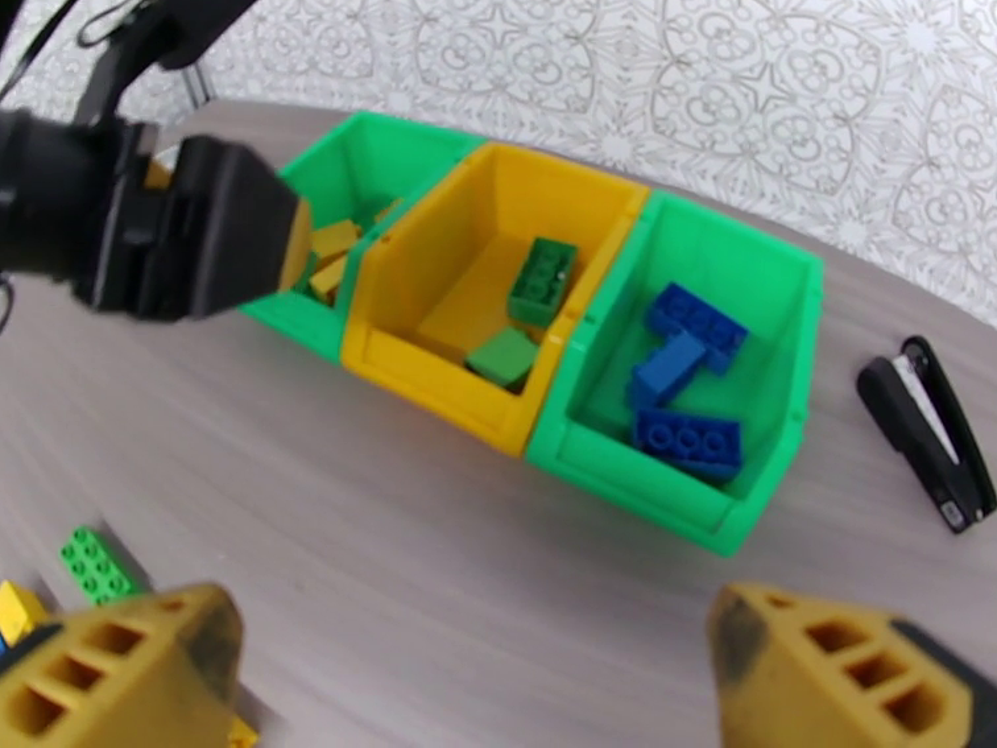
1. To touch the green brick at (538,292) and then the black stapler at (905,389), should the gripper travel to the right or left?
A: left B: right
B
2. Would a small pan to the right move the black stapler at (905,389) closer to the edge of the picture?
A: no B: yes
A
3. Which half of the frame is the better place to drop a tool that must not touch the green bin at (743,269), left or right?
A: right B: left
B
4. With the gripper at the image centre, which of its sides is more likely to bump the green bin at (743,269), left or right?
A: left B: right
B
